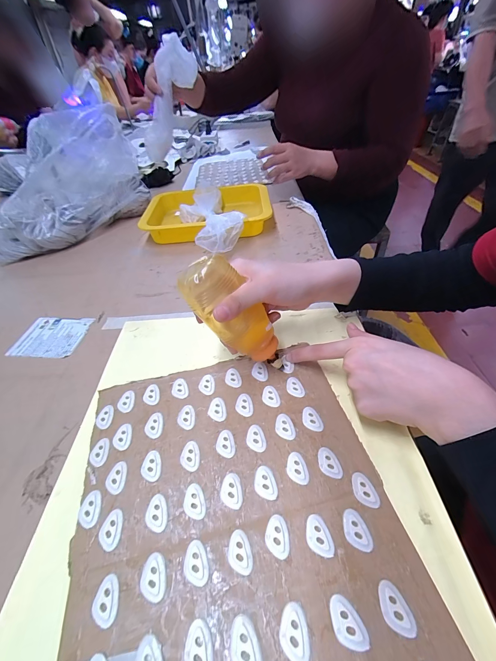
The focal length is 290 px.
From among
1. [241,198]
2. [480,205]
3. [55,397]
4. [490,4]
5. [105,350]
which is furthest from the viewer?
[480,205]

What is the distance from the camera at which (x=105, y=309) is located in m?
0.409

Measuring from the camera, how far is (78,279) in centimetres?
46.7

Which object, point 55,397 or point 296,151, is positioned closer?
point 55,397

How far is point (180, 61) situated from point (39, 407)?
2.293 feet

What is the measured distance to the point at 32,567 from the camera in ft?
0.678

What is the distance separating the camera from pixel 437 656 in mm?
163

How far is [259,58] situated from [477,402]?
3.021ft

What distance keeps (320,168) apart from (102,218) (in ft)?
1.734

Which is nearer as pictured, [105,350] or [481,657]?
[481,657]

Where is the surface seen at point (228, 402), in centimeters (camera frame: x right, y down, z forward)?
(-2.0, 7.3, 29.0)

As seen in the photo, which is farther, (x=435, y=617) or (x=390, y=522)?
(x=390, y=522)

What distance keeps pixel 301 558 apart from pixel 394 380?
0.147 meters

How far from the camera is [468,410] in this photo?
0.658 feet

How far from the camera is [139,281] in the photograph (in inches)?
18.02

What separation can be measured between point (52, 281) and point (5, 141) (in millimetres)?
895

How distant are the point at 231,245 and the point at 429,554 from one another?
1.461ft

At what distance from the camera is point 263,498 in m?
0.226

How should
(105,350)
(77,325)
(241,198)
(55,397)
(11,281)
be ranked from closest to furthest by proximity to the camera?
1. (55,397)
2. (105,350)
3. (77,325)
4. (11,281)
5. (241,198)

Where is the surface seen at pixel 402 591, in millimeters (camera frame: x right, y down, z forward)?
(99, 168, 183)

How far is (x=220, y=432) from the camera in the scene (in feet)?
0.873

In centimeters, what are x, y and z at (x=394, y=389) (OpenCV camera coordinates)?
(11.8, 4.8, 23.0)

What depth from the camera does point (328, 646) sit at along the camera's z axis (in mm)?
168
